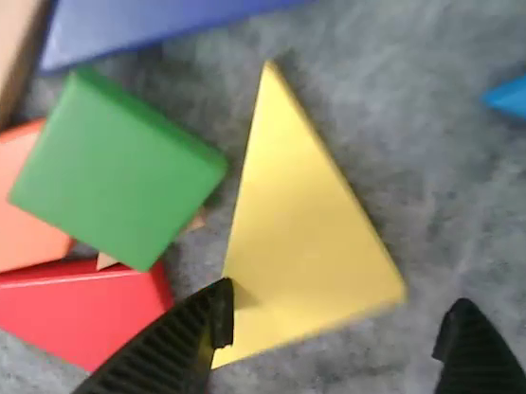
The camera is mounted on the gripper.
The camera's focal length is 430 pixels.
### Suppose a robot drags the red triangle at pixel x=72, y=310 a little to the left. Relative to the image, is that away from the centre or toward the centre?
away from the centre

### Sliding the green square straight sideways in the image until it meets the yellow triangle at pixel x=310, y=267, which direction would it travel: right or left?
right

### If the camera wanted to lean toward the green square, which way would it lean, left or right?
left

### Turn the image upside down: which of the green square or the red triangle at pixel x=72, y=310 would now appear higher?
the red triangle

